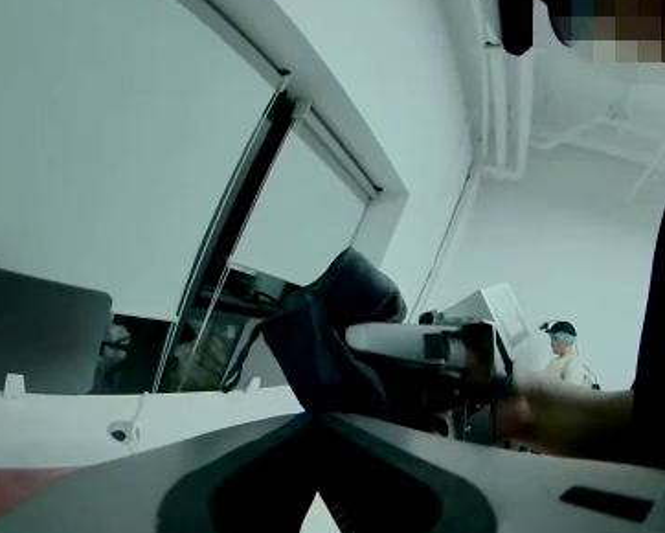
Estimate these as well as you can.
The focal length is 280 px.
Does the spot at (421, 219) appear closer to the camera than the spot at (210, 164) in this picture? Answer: No.
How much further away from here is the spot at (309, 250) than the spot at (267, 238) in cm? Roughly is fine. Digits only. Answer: 21
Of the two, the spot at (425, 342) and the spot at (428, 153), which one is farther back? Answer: spot at (428, 153)
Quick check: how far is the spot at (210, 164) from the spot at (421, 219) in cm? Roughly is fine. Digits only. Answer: 127
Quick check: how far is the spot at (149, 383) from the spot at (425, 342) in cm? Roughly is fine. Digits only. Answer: 94
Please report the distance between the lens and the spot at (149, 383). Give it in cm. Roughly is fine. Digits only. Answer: 77
